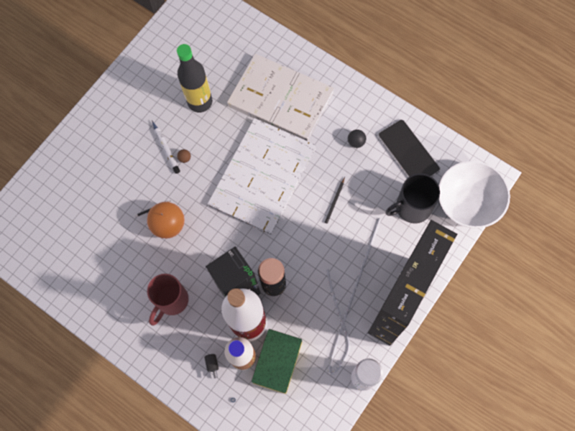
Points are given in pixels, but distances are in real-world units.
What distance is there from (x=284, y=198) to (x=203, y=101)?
0.950 feet

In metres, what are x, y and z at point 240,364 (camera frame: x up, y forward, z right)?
(-0.289, 1.398, -0.091)

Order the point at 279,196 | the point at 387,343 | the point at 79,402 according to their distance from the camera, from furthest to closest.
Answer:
the point at 79,402 > the point at 279,196 > the point at 387,343

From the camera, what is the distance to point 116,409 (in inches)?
91.78

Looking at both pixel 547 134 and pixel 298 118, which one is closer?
pixel 298 118

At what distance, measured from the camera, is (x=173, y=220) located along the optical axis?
153.2 cm

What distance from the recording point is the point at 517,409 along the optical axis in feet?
7.55

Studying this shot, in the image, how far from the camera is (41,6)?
9.149 ft

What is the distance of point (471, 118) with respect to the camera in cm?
260.3

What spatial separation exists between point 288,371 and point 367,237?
0.34m

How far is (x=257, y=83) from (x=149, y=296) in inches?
21.93

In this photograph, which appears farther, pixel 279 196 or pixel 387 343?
pixel 279 196

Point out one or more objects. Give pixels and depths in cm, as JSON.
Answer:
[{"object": "can", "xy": [272, 276], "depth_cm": 142.2}, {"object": "book", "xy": [261, 176], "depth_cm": 161.2}]

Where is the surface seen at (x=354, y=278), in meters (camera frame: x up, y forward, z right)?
(-0.136, 1.554, 0.145)

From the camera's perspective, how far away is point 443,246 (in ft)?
4.17

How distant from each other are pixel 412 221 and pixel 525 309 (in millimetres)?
1014

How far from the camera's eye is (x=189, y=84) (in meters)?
1.55

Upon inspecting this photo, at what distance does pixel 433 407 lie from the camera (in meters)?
2.31
